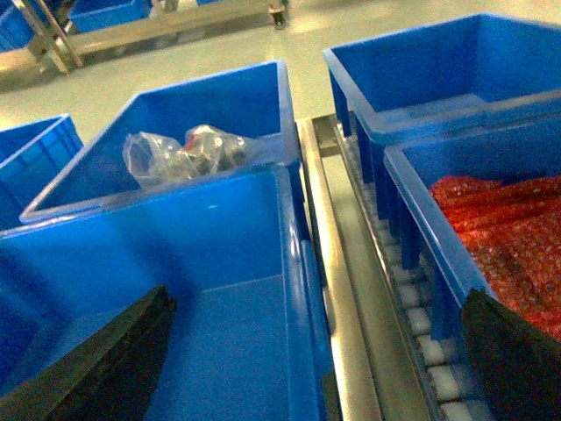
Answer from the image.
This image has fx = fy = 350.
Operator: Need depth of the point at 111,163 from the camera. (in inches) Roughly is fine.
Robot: 25 inches
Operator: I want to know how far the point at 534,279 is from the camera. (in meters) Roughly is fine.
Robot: 0.29 meters
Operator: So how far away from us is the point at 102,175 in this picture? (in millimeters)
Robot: 592 millimeters
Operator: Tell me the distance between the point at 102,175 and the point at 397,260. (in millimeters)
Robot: 492 millimeters
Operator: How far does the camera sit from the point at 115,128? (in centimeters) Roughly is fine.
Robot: 67 centimeters
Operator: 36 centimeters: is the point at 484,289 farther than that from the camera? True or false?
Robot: false
